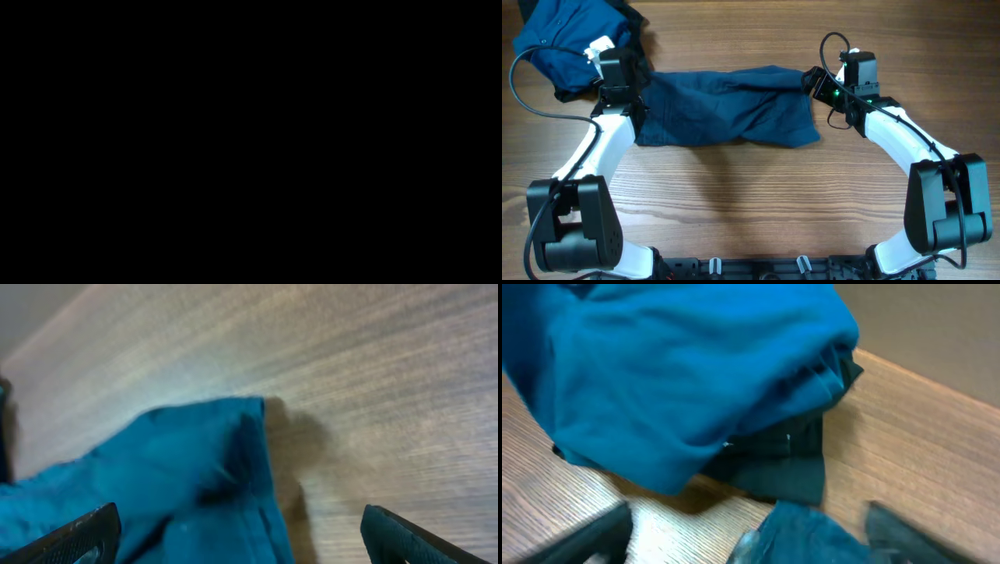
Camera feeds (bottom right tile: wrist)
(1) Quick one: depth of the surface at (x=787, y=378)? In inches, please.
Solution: 6.9 inches
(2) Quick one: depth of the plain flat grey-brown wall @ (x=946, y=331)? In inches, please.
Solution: 11.1 inches
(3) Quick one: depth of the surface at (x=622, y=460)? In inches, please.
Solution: 6.6 inches
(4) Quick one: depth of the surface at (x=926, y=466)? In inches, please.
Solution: 10.5 inches
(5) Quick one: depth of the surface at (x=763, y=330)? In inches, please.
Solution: 6.7 inches
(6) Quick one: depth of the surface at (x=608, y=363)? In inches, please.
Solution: 6.7 inches
